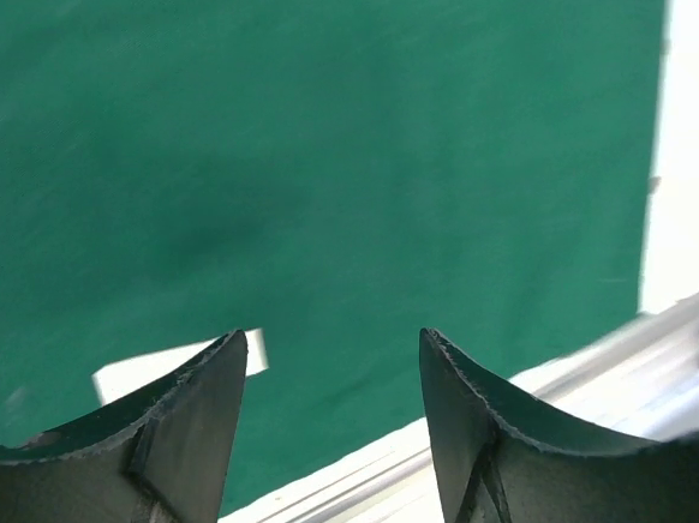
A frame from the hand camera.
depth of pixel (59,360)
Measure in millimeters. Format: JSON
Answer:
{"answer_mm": 200}
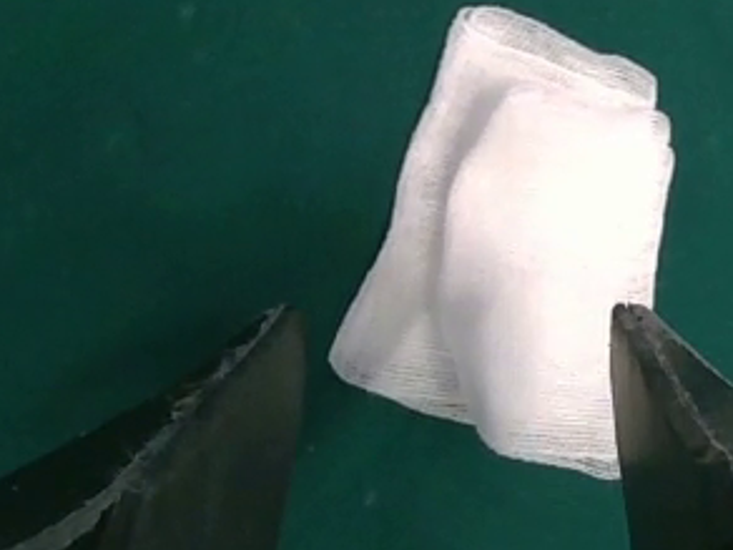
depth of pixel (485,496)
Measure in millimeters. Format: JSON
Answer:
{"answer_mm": 197}
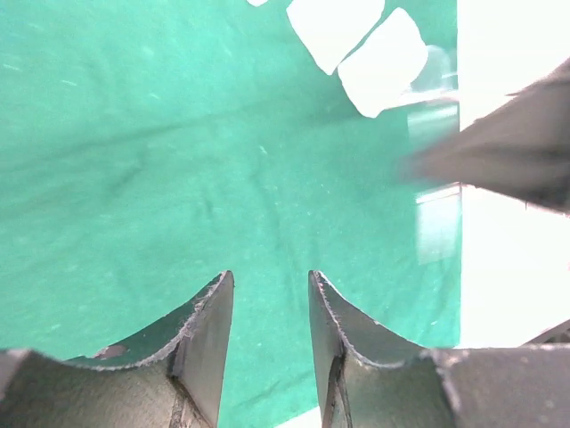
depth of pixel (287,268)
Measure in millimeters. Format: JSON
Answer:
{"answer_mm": 297}
